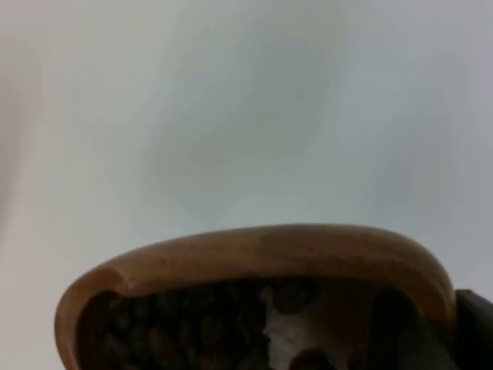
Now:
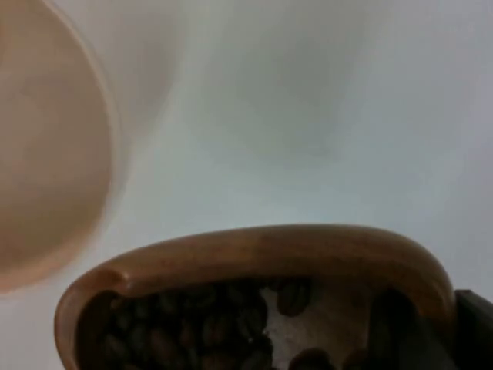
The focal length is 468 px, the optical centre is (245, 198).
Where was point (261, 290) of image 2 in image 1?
moved
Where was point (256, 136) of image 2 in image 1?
[109, 235]
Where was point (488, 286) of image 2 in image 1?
hidden
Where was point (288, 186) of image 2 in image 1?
hidden
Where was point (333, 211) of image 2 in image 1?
hidden
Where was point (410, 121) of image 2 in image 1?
[279, 187]
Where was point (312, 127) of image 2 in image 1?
[173, 213]
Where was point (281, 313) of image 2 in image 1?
moved
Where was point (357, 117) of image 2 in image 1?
[220, 193]
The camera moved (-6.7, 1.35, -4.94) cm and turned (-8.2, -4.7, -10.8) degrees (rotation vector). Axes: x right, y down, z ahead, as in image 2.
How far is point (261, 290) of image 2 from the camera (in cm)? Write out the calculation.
Match in image 1: it moved, so can't triangulate
Depth by eye ~ 12.4 cm
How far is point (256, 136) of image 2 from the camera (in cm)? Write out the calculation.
Match in image 1: (109, 235)
Lens distortion: small
With the camera's turn undone = (109, 235) rotated by (8.2, 4.7, 10.8) degrees = (151, 146)
Shift in x = 151 - 256 = -105 px
Pixels from centre = 151 - 245 = -94 px
Depth = (focal length * move right - pixels from centre * move ahead) / shift = (468 * (-6.7) - (-94) * (-4.94)) / (-105) = (-3135.6 - 464.36) / (-105) = -3599.96 / (-105) = 34.3 cm
